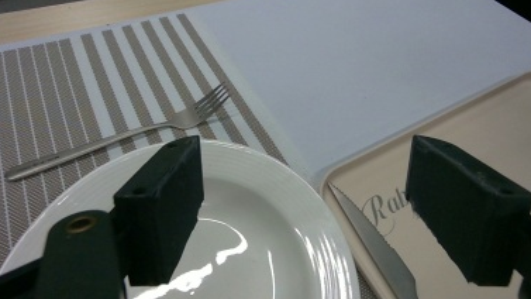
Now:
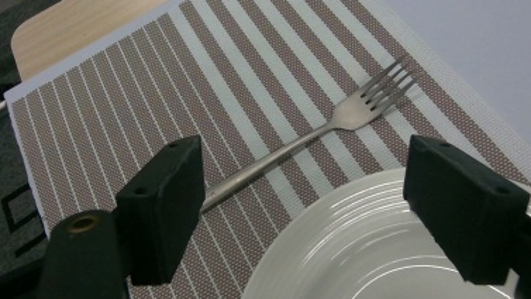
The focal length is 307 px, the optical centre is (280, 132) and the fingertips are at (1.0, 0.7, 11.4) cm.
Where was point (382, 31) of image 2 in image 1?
[219, 69]
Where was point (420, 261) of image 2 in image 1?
[205, 215]
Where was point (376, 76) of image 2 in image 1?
[207, 94]
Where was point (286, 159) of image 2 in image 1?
[128, 142]
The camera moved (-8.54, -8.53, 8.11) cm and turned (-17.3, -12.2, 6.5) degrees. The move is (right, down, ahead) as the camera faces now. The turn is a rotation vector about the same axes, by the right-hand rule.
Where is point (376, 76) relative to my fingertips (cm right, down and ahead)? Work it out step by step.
In image 1: (207, 94)
Lens distortion: small
With the camera's turn undone = (207, 94) rotated by (17.3, 12.2, -6.5) degrees = (261, 1)
Disparity in x = 261 - 376 = -115 px
Pixels from centre = 261 - 280 = -19 px
Depth = (focal length · move right - pixels from centre · move ahead) / disparity = (307 · (-8.54) - (-19) · 8.11) / (-115) = (-2621.78 - (-154.09)) / (-115) = -2467.69 / (-115) = 21.5 cm
Right of the camera = (x - centre x) · depth / focal length = (376 - 280) · 21.5 / 307 = 6.7 cm
Down from the camera = (y - centre y) · depth / focal length = (76 - 132) · 21.5 / 307 = -3.9 cm
From the fingertips = (right, down, depth) - fingertips = (6.7, -3.9, 21.5) - (1.0, 0.7, 11.4) = (5.7, -4.6, 10.1) cm
Would closing now pinch that exact spot? no
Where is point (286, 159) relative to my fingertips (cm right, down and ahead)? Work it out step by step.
In image 1: (128, 142)
Lens distortion: small
With the camera's turn undone = (128, 142) rotated by (17.3, 12.2, -6.5) degrees = (197, 63)
Disparity in y = 63 - 159 = -96 px
Pixels from centre = 63 - 132 = -69 px
Depth = (focal length · move down - pixels from centre · move ahead) / disparity = (307 · (-8.53) - (-69) · 8.11) / (-96) = (-2618.71 - (-559.59)) / (-96) = -2059.12 / (-96) = 21.4 cm
Right of the camera = (x - centre x) · depth / focal length = (286 - 280) · 21.4 / 307 = 0.4 cm
Down from the camera = (y - centre y) · depth / focal length = (159 - 132) · 21.4 / 307 = 1.9 cm
From the fingertips = (right, down, depth) - fingertips = (0.4, 1.9, 21.4) - (1.0, 0.7, 11.4) = (-0.6, 1.2, 10.0) cm
Would closing now pinch that exact spot? no
